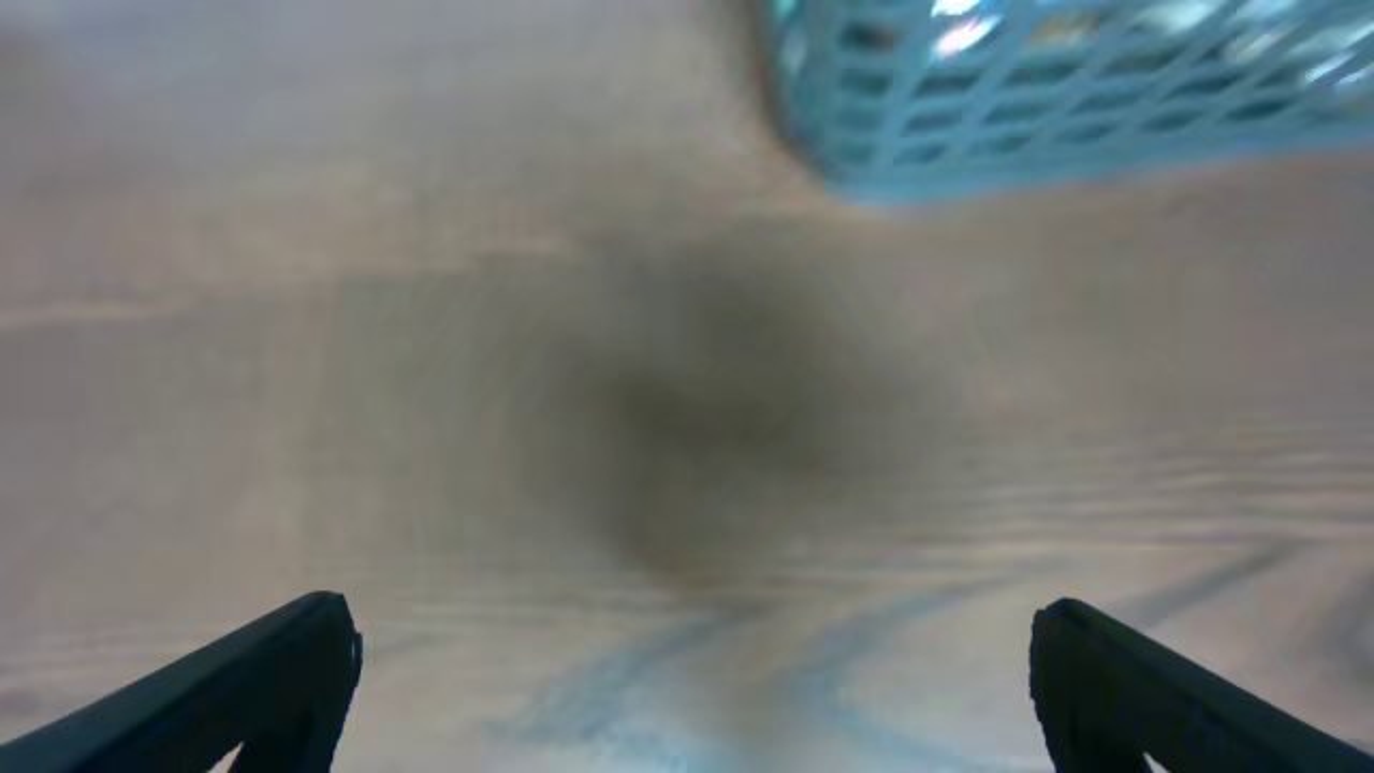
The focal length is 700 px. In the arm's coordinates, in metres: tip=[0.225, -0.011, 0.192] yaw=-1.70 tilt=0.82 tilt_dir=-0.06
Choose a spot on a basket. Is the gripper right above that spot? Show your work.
Basket: pixel (952, 97)
Going straight down, the gripper lands at: (727, 645)
Offset right in the picture ≈ 0.091 m
Offset up in the picture ≈ 0.195 m
Picture right, in the arm's axes = (cos(yaw), sin(yaw)) = (cos(-1.70), sin(-1.70)) = (-0.129, -0.992)
Picture up, in the arm's axes = (-sin(yaw), cos(yaw)) = (0.992, -0.129)
Move = offset right * picture right + offset up * picture up = 0.091 * (-0.129, -0.992) + 0.195 * (0.992, -0.129) = (0.182, -0.115) m
Goal = tip + move = (0.225, -0.011) + (0.182, -0.115) = (0.407, -0.126) m
Distance to move = sqrt(0.182^2 + (-0.115)^2) = 0.215 m
Lined up (within 0.02 m)? 0.215 >= 0.02, so no
